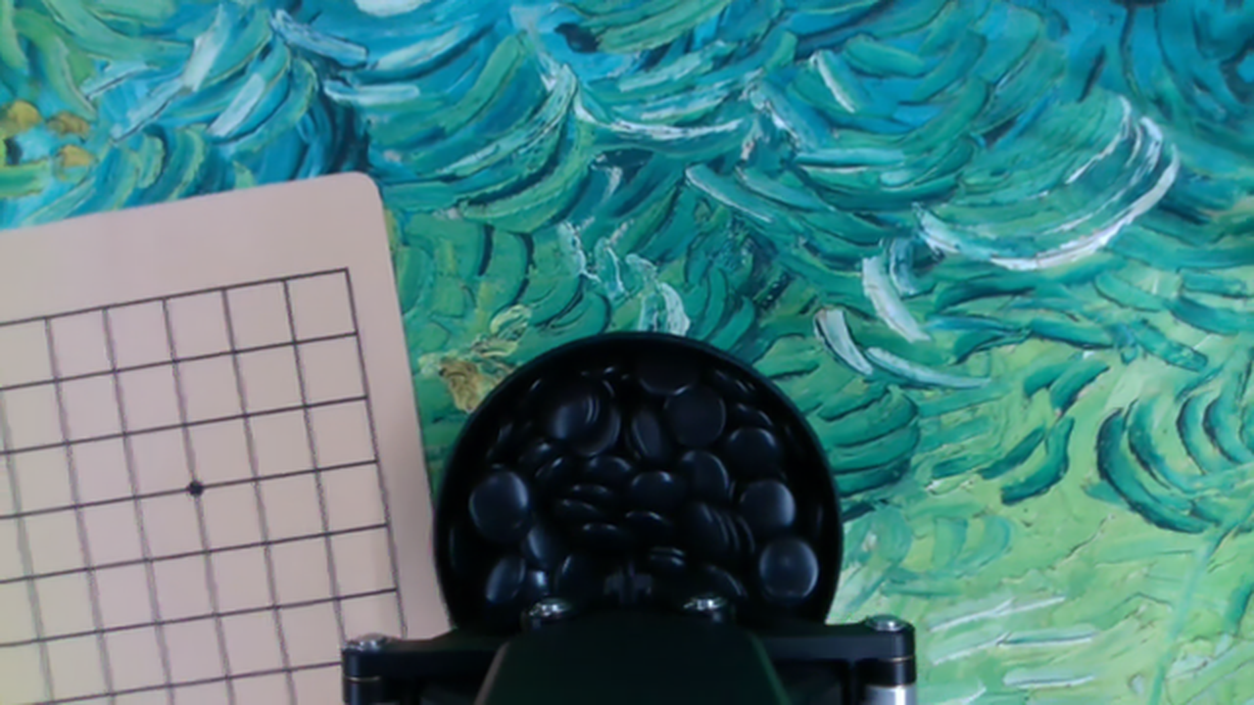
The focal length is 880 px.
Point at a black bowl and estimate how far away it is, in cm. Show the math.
Pixel: (637, 490)
Endpoints: (444, 484), (829, 475)
Apparent size = √((829 - 444)² + (484 - 475)²) = 385 px
True size ≈ 12.4 cm
Distance from the camera = focal length × true size / apparent size = 880 × 12.4 / 385 = 28.3 cm
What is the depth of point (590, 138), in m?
0.32
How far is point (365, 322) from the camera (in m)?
0.33
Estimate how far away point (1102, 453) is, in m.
0.32
